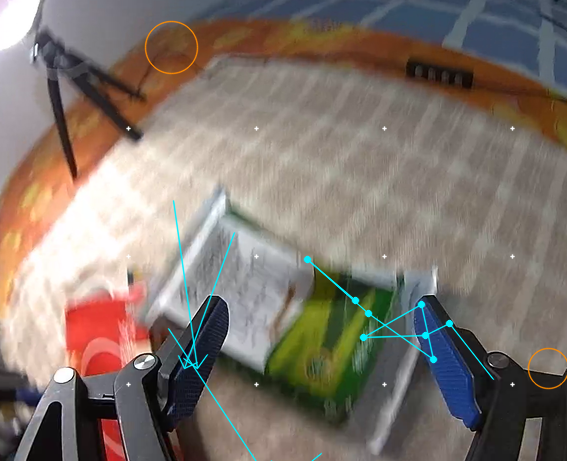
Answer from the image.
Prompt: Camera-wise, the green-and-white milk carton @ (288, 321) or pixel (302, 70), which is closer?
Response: green-and-white milk carton @ (288, 321)

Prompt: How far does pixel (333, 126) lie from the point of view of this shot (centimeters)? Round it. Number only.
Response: 24

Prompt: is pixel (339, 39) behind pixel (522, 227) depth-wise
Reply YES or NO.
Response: YES

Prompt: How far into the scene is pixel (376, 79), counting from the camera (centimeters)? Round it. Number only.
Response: 25

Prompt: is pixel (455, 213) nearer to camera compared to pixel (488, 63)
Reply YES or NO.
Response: YES

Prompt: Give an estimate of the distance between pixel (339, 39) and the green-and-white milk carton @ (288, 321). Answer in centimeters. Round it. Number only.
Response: 35

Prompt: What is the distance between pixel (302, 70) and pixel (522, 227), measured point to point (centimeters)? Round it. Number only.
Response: 25

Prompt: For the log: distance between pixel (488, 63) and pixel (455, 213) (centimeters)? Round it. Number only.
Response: 22

